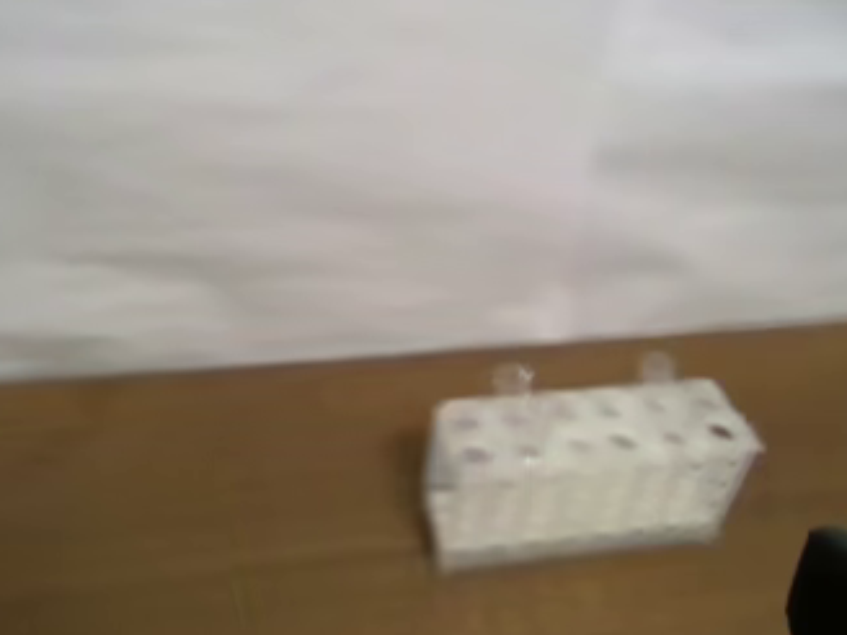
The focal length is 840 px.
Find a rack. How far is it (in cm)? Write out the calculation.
Position in the image: (592, 476)
Opposite edges: (424, 476), (757, 436)
Span in the image = √((757 - 424)² + (476 - 436)²) = 335 px
True span ≈ 19.5 cm
Depth = focal length · true span / span in the image = 840 · 19.5 / 335 = 48.9 cm
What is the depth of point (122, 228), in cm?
53.9
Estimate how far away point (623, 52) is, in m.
0.52
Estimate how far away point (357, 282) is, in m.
0.59
